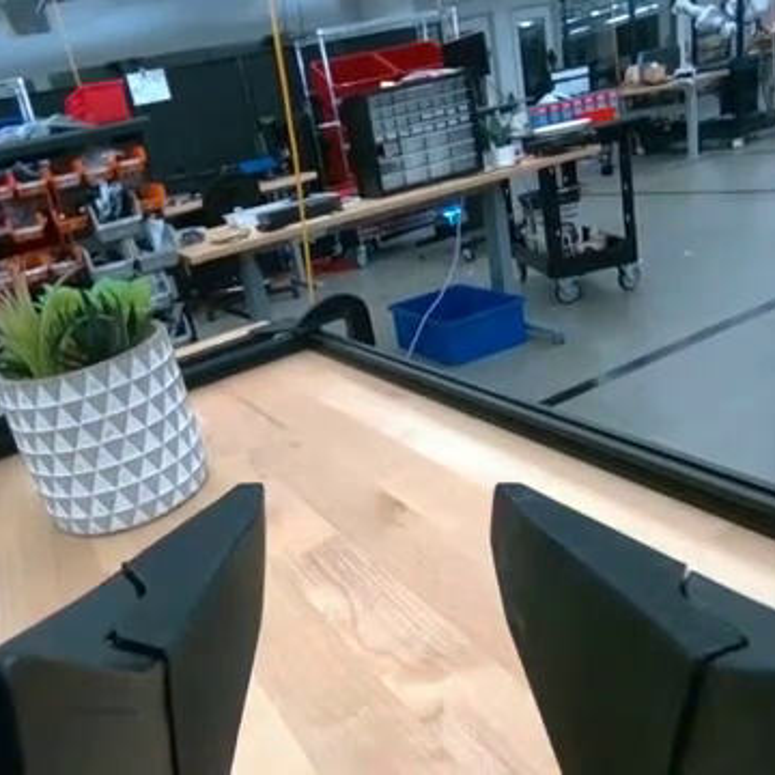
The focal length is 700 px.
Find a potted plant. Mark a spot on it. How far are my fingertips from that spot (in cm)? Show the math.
Where the fingertips would meet: pixel (376, 507), depth ≈ 10.9 cm
Potted plant: pixel (87, 384), depth ≈ 45.9 cm
Ahead = object depth - fingertip depth = 45.9 - 10.9 = 35.0 cm
Right of the fingertips ≈ -15.7 cm
Down from the fingertips ≈ -2.2 cm
Total distance = sqrt(ahead^2 + right^2 + down^2) = sqrt(35.0^2 + (-15.7)^2 + (-2.2)^2) = 38.4 cm
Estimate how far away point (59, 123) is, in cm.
209.9
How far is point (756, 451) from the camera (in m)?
1.776
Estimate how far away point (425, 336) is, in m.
2.847
